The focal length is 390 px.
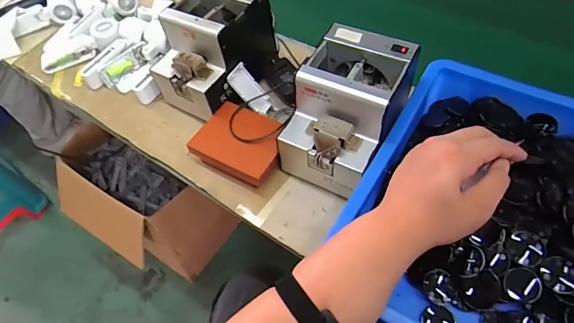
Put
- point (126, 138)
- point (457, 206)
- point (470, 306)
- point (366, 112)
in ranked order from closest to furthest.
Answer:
1. point (457, 206)
2. point (470, 306)
3. point (366, 112)
4. point (126, 138)

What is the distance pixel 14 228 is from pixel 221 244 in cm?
78.5

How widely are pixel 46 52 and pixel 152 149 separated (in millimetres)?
360

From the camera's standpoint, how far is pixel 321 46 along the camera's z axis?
53.5 centimetres

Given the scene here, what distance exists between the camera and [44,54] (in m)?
0.757

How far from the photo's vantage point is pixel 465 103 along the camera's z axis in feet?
1.908

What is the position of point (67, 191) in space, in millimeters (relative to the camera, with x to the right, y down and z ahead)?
(-581, 77, 1009)

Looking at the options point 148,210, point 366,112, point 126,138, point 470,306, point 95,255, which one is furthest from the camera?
point 95,255

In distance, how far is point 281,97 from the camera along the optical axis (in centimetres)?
65.7

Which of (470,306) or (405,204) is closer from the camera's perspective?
(405,204)

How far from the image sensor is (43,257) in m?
1.291

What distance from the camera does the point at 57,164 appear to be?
101.2 centimetres

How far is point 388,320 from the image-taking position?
39.3cm

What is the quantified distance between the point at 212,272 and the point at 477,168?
102.0cm

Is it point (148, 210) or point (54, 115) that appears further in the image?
point (54, 115)

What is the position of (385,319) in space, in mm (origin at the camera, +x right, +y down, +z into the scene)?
(97, 157, 395)

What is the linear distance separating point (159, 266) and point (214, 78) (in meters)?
0.916

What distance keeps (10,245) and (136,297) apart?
1.721 ft

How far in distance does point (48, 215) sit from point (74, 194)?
0.503m

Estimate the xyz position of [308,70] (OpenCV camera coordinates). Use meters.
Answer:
(0.027, -0.118, 0.500)

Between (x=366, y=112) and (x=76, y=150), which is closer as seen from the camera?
(x=366, y=112)

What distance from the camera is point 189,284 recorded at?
1.234m

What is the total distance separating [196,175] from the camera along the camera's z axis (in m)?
0.588
